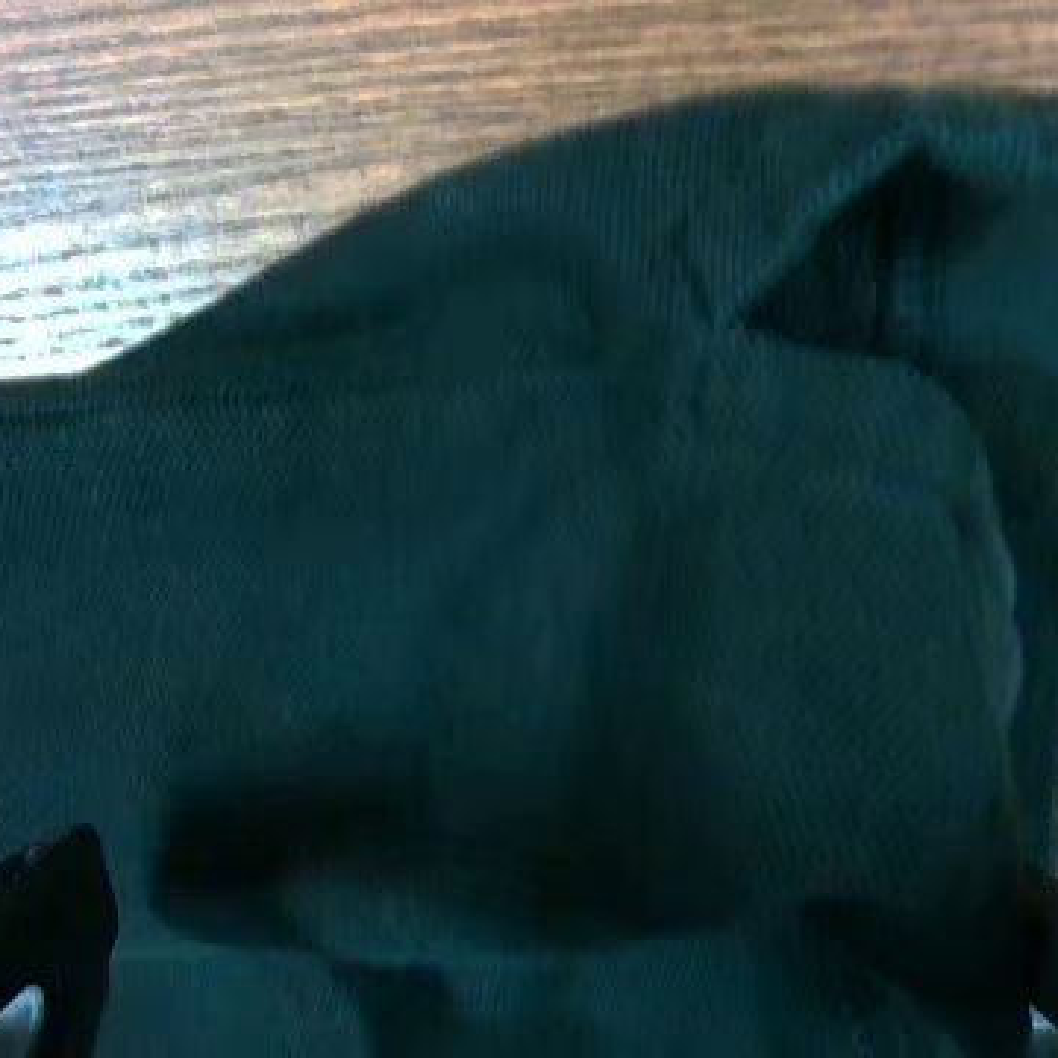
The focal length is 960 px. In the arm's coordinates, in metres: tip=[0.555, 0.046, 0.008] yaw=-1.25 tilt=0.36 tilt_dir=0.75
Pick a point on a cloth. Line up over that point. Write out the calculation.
Cloth: pixel (498, 598)
Where the gripper would land: (548, 838)
Error right in the image: about -0.006 m
Error up in the image: about 0.026 m
Image right, in the arm's axes = (cos(yaw), sin(yaw)) = (cos(-1.25), sin(-1.25)) = (0.315, -0.949)
Image up, in the arm's axes = (-sin(yaw), cos(yaw)) = (0.949, 0.315)
Move = error right * image right + error up * image up = -0.006 * (0.315, -0.949) + 0.026 * (0.949, 0.315) = (0.023, 0.014) m
Goal = tip + move = (0.555, 0.046) + (0.023, 0.014) = (0.578, 0.060) m
Distance to move = sqrt(0.023^2 + 0.014^2) = 0.027 m
Lined up to begin with (within 0.02 m)? 0.027 >= 0.02, so no
